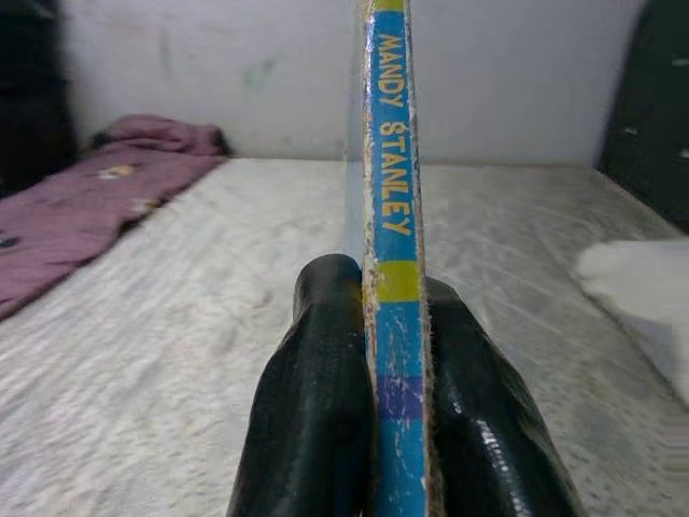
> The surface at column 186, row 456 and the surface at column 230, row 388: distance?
0.106 m
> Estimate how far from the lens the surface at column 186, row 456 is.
0.488 m
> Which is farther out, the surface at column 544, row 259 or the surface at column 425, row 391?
The surface at column 544, row 259
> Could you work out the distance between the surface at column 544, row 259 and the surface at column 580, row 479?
0.501 m
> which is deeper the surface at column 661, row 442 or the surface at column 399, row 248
The surface at column 661, row 442
